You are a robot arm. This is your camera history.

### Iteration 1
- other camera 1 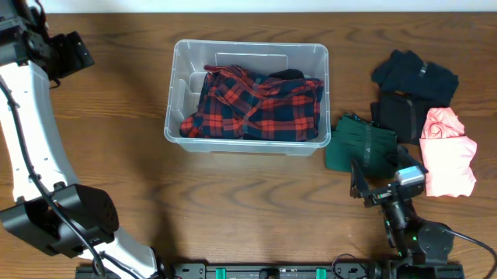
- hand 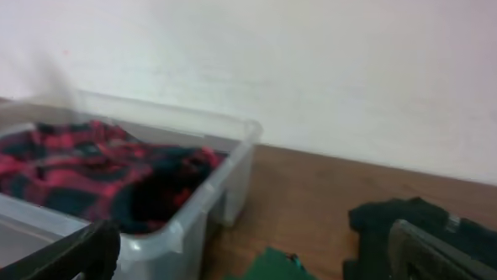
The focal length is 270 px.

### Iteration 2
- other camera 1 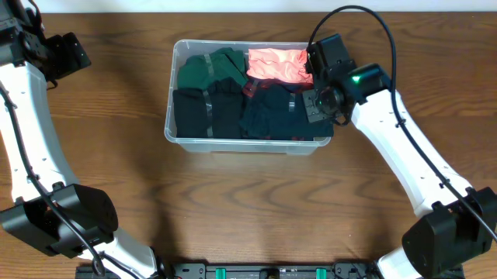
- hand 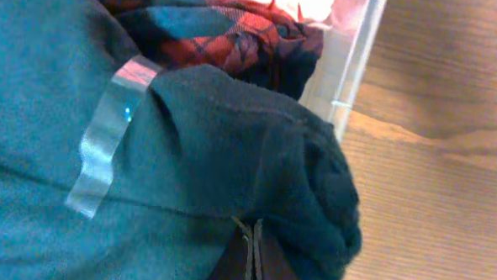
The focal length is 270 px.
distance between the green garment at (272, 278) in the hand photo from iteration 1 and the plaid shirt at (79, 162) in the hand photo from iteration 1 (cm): 25
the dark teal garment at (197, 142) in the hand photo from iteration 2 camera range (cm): 10
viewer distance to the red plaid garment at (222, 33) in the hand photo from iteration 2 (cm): 14
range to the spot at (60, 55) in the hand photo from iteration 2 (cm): 10
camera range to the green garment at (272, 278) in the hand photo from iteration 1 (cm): 25
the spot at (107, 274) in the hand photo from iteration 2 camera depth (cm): 11
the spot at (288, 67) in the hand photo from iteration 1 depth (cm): 59
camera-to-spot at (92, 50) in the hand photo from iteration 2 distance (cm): 11
